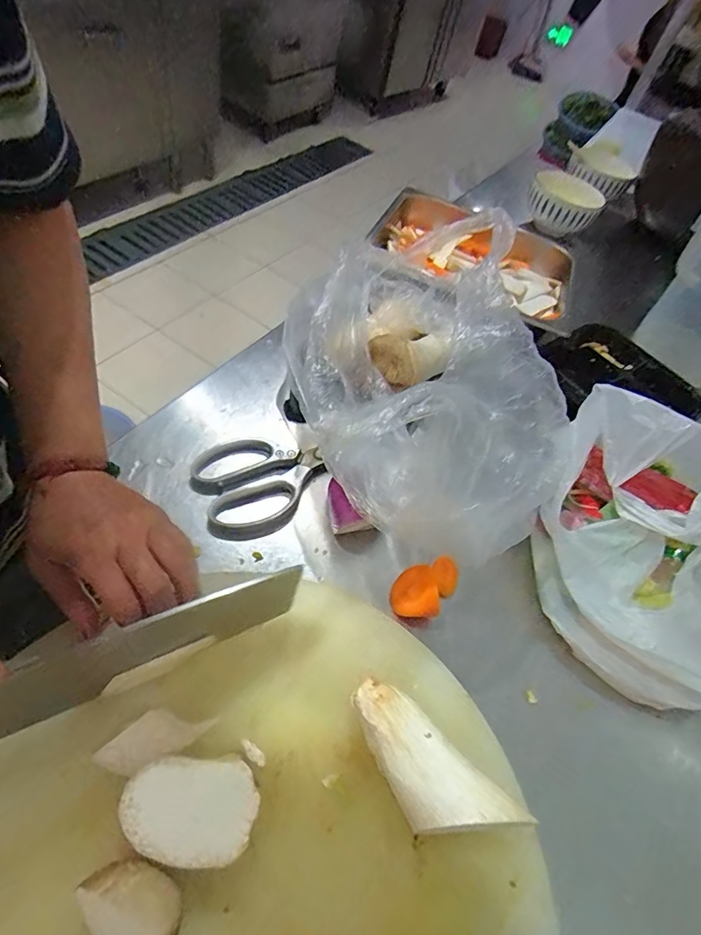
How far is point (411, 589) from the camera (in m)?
0.415
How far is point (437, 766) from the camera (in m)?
0.295
